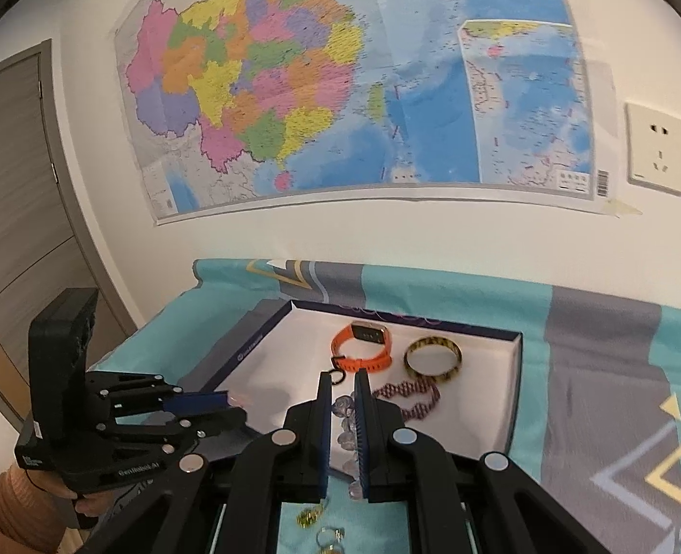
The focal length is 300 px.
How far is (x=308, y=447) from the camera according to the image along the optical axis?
0.072 m

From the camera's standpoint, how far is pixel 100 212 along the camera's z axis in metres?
0.953

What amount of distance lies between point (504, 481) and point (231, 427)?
0.188 m

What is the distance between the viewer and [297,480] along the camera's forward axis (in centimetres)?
6.0

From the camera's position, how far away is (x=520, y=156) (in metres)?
0.252

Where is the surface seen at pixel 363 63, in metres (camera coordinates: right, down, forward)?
(0.026, -0.249, 0.279)

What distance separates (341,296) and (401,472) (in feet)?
1.261

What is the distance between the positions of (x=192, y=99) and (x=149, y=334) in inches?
17.35

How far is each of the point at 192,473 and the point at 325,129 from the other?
0.378 meters

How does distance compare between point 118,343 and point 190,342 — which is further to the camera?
point 118,343

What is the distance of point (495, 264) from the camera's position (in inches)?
12.70

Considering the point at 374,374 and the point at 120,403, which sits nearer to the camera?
the point at 120,403

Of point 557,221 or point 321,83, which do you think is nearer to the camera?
point 557,221

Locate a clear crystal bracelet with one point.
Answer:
[346,421]

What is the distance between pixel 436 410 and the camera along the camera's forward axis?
23.7 cm

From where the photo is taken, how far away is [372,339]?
0.330 meters

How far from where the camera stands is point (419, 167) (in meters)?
0.318

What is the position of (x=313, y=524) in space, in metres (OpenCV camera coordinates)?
(-0.021, 0.186, 0.166)

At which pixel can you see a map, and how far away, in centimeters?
(339, 84), 30.7 centimeters
